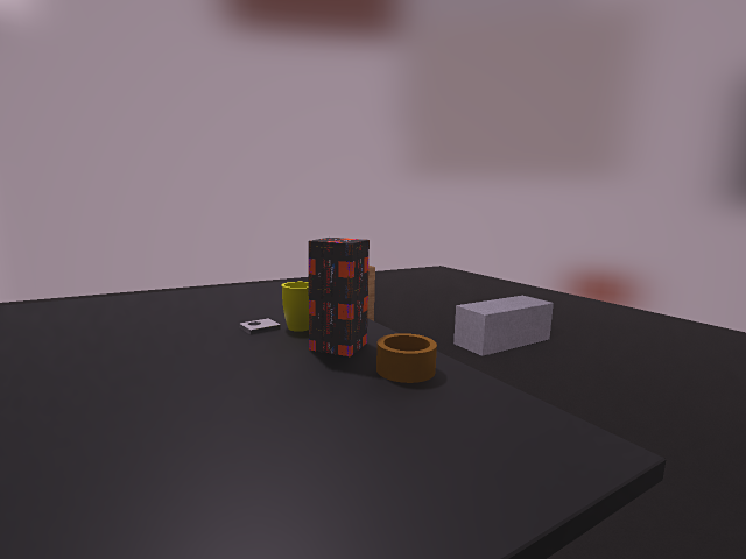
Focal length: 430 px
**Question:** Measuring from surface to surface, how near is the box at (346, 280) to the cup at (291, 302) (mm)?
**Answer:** 54 mm.

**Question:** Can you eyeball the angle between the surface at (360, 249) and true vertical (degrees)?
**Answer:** 0 degrees.

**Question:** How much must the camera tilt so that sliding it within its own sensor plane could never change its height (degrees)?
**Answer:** 79 degrees.

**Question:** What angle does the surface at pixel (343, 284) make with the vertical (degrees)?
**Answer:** 0 degrees.

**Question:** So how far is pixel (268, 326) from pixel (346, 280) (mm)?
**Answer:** 250 mm.

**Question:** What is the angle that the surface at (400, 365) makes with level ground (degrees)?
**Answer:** 90 degrees.

